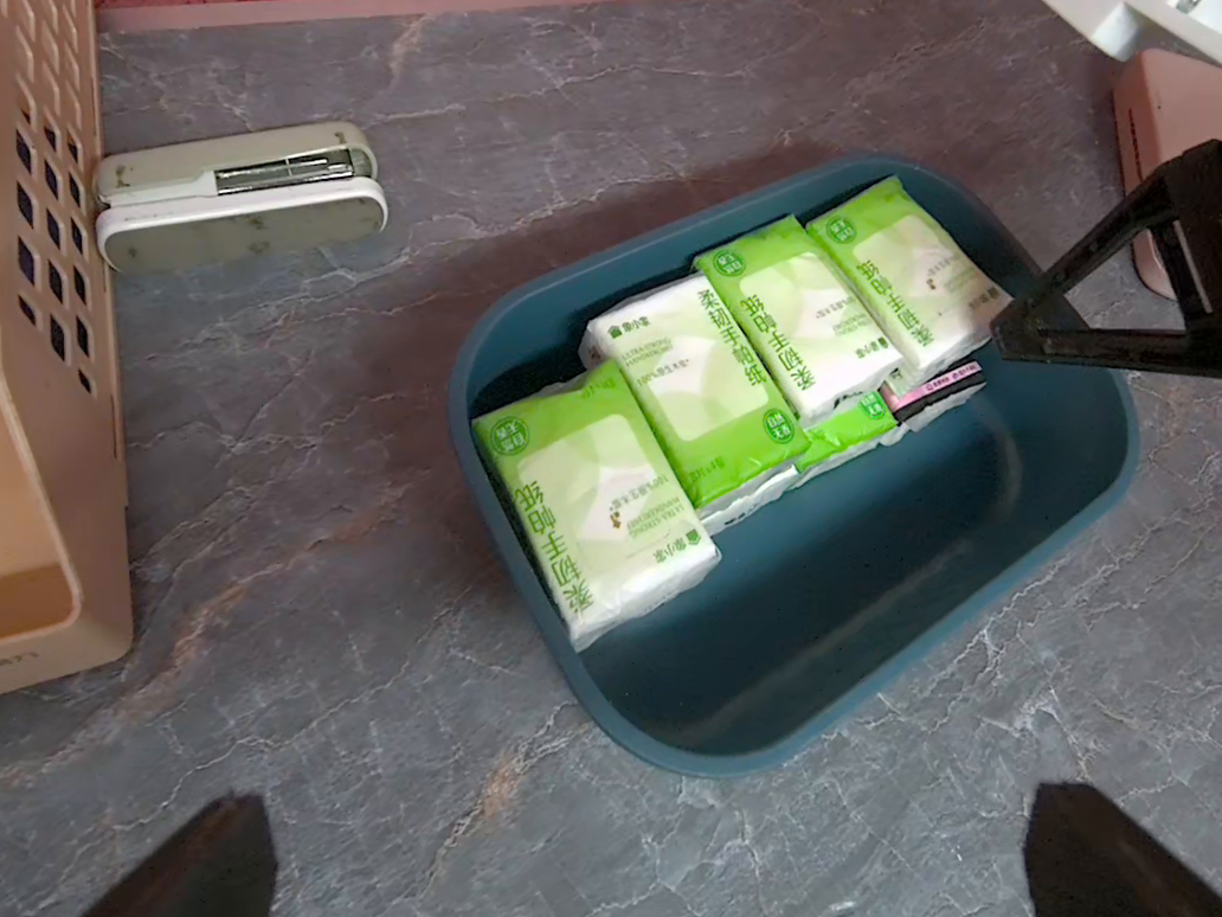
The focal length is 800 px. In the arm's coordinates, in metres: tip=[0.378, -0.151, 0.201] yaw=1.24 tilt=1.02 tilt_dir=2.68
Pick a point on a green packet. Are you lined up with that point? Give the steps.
Green packet: at (617, 538)
Going straight down, the gripper lands at: (530, 867)
Offset right in the picture ≈ 0.016 m
Offset up in the picture ≈ 0.080 m
Picture right, in the arm's axes = (cos(yaw), sin(yaw)) = (cos(1.24), sin(1.24)) = (0.325, 0.946)
Picture up, in the arm's axes = (-sin(yaw), cos(yaw)) = (-0.946, 0.325)
Move = offset right * picture right + offset up * picture up = 0.016 * (0.325, 0.946) + 0.080 * (-0.946, 0.325) = (-0.070, 0.041) m
New position = tip + move = (0.378, -0.151) + (-0.070, 0.041) = (0.308, -0.110) m
Distance to move = sqrt((-0.070)^2 + 0.041^2) = 0.081 m
Lined up (within 0.02 m)? 0.081 >= 0.02, so no
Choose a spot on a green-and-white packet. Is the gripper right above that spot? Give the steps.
Green-and-white packet: at (830, 356)
Going straight down, the gripper lands at: (530, 867)
Offset right in the picture ≈ 0.094 m
Offset up in the picture ≈ 0.153 m
Picture right, in the arm's axes = (cos(yaw), sin(yaw)) = (cos(1.24), sin(1.24)) = (0.325, 0.946)
Picture up, in the arm's axes = (-sin(yaw), cos(yaw)) = (-0.946, 0.325)
Move = offset right * picture right + offset up * picture up = 0.094 * (0.325, 0.946) + 0.153 * (-0.946, 0.325) = (-0.114, 0.139) m
New position = tip + move = (0.378, -0.151) + (-0.114, 0.139) = (0.264, -0.012) m
Distance to move = sqrt((-0.114)^2 + 0.139^2) = 0.180 m
Lined up (within 0.02 m)? 0.180 >= 0.02, so no
